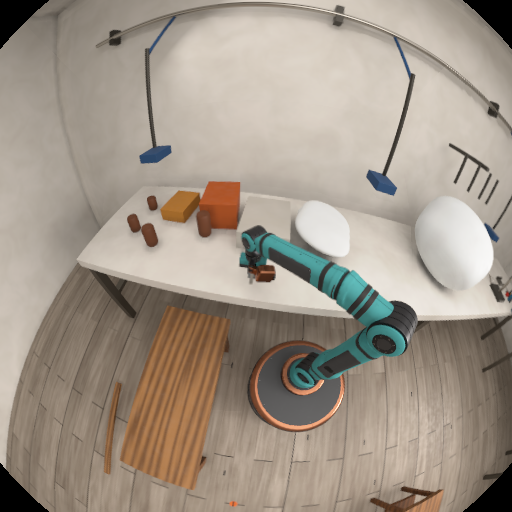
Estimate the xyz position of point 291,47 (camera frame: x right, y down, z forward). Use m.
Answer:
(0.236, -1.386, 0.776)

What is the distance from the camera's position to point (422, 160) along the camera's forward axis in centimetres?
113.1

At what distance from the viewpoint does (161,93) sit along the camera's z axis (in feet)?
3.53

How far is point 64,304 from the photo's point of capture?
4.925ft

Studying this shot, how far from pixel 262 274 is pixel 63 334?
2.28 m

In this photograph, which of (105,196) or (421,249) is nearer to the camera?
(421,249)

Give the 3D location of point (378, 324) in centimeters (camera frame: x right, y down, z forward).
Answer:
(28.8, 16.1, 38.6)

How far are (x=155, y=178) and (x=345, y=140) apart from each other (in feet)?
5.70

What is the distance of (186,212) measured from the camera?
1.21 metres

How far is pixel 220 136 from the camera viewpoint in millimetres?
1350

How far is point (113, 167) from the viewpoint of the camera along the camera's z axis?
1.60 metres

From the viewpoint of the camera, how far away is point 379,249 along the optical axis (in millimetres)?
1187

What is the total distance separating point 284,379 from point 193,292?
0.68 meters

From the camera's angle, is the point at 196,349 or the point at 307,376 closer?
the point at 307,376

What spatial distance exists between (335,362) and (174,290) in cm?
80.4

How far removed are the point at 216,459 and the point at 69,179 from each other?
319.7 cm

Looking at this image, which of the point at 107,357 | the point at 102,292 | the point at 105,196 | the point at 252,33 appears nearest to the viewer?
the point at 252,33

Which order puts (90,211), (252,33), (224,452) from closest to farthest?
(252,33) < (224,452) < (90,211)

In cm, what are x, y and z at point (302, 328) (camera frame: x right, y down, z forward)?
(41.7, 65.0, 166.5)

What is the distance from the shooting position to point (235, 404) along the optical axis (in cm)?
118.7

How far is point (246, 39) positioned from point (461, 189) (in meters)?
2.32

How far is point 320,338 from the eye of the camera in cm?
160.0

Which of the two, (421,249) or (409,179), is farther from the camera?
(409,179)
